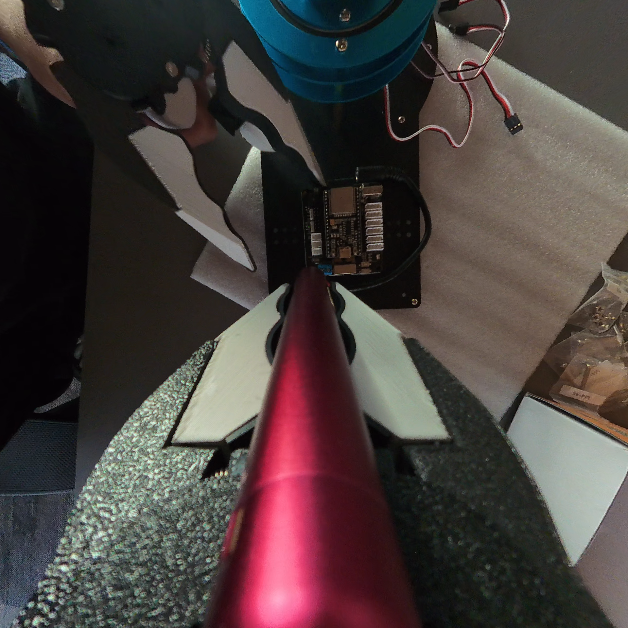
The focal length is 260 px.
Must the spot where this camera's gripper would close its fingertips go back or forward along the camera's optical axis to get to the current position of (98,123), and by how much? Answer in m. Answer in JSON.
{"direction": "back", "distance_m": 0.022}

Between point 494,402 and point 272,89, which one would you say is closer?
point 272,89

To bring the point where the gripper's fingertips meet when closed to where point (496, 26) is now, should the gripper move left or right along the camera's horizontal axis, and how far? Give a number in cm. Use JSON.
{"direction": "right", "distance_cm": 13.9}

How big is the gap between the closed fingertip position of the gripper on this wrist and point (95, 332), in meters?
0.234

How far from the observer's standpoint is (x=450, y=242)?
0.229 meters

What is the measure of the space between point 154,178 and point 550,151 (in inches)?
11.85

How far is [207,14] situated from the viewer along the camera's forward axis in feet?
0.452

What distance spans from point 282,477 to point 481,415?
0.055 m

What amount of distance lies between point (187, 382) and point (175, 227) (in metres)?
0.211

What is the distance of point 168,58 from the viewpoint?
13.4cm

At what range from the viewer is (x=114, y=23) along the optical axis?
12.1 cm

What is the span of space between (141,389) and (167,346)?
0.166 feet

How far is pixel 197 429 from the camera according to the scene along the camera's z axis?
0.065 metres

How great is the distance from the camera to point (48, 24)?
0.112 meters

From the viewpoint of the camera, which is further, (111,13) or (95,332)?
(95,332)

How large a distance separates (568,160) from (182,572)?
1.106 feet

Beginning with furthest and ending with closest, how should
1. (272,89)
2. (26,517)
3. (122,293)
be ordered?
(26,517) → (122,293) → (272,89)

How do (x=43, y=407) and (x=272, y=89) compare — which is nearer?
(x=272, y=89)

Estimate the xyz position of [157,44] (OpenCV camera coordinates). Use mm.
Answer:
(-77, -133, 130)

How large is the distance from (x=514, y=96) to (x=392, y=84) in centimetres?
10.3

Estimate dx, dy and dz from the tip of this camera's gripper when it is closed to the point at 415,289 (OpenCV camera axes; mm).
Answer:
(87, -5, 72)

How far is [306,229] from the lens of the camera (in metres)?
0.208

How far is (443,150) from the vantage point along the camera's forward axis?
22.2cm

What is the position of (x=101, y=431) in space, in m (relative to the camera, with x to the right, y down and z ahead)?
(-0.211, 0.117, 0.262)

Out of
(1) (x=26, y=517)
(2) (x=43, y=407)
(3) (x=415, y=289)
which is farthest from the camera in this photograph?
(1) (x=26, y=517)

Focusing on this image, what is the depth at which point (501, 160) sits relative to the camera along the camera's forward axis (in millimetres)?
221

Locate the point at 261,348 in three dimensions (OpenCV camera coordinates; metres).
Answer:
(-0.018, 0.012, 0.091)
